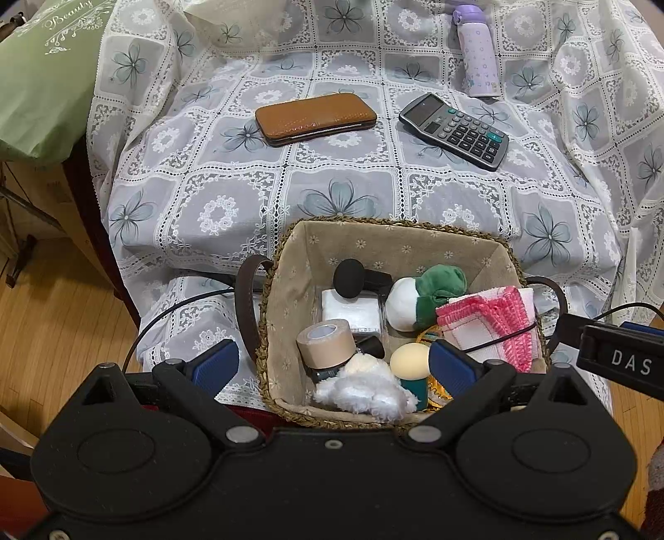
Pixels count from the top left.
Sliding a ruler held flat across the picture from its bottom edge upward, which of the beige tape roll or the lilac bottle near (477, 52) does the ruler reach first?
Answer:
the beige tape roll
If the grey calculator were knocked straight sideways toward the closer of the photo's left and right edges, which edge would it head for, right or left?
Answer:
right
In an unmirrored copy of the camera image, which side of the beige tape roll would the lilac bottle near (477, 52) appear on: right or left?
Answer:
right
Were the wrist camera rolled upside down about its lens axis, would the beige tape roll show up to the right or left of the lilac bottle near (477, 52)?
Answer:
right
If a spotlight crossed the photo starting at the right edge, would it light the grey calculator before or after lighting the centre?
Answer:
before
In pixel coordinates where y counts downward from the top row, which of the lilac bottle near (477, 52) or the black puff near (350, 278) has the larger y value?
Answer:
the black puff
